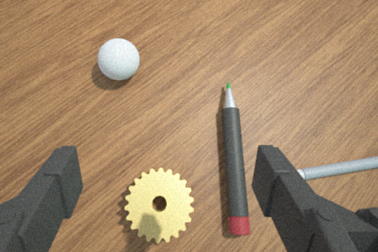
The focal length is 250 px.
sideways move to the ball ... Left: 47 millimetres.
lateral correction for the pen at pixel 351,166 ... Right: 180 millimetres.
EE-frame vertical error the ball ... Up: 9 millimetres.
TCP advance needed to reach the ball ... 146 millimetres.
